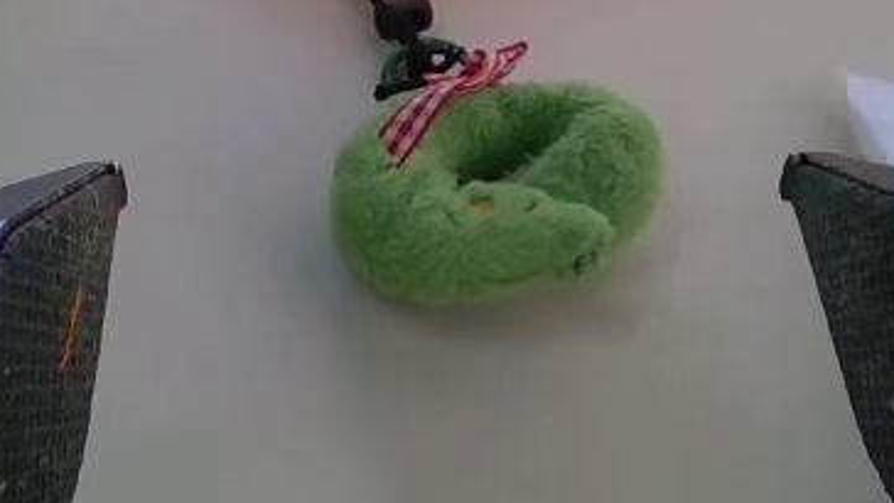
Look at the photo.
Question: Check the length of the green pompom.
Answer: roughly 64 millimetres

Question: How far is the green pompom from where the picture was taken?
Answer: roughly 177 millimetres

